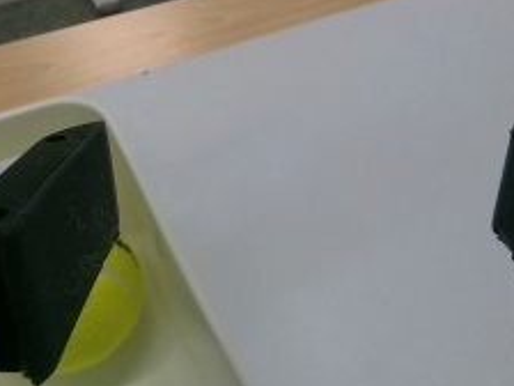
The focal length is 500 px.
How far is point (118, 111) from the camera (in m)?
0.326
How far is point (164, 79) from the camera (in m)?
0.347
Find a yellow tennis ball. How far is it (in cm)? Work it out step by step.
Position in the image: (108, 320)
Endpoints: (85, 368), (136, 260)
Size in pixels = sqrt((136 - 85)^2 + (368 - 260)^2) = 119 px
Actual size ≈ 4.7 cm
Distance from the camera = focal length * actual size / size in pixels = 500 * 4.7 / 119 = 19.7 cm
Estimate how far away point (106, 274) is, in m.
0.198
